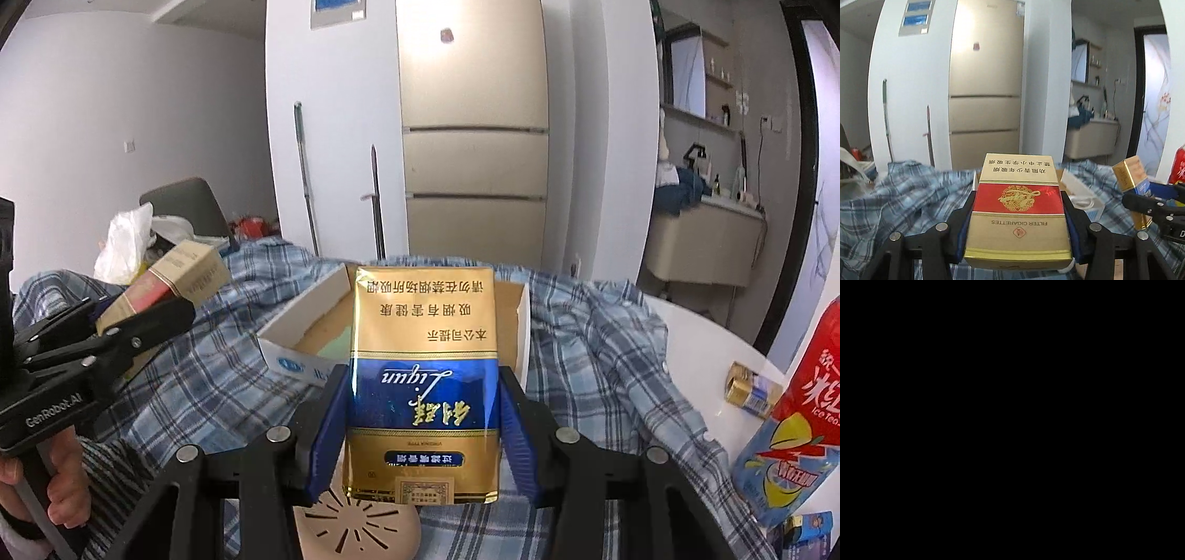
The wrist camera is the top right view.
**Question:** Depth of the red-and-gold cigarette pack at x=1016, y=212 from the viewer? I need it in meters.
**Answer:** about 0.097 m

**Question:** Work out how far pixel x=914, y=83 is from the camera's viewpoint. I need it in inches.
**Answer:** about 53.1 in

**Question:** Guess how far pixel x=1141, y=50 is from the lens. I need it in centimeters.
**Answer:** about 139.7 cm

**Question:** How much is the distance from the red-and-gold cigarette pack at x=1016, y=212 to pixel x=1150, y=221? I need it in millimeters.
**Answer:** about 167 mm

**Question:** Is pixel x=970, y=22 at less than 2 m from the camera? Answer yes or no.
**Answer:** yes

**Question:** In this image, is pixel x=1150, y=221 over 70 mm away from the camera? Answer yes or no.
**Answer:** yes

